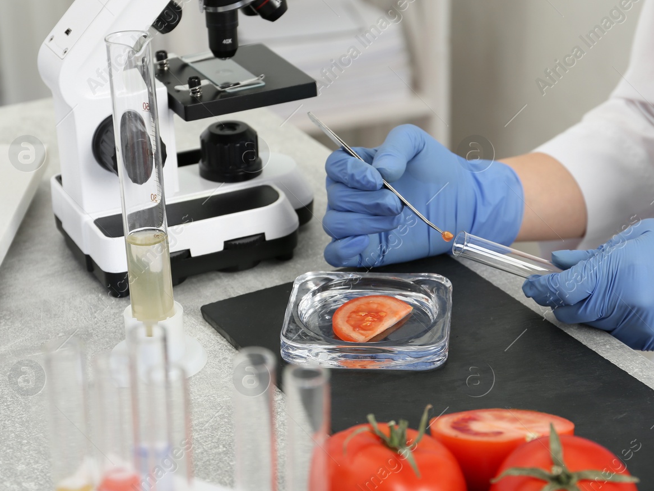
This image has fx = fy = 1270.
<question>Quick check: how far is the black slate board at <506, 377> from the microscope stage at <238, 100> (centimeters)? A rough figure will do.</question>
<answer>About 27 cm apart.</answer>
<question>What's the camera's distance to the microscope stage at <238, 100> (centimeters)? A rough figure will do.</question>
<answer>Roughly 85 cm.</answer>
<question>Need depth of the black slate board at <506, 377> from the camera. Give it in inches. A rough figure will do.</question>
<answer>Approximately 29 in.</answer>
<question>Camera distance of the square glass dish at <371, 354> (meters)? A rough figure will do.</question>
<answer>Roughly 0.74 m.</answer>
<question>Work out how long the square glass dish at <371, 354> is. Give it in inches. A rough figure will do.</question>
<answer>About 4 in, I think.</answer>
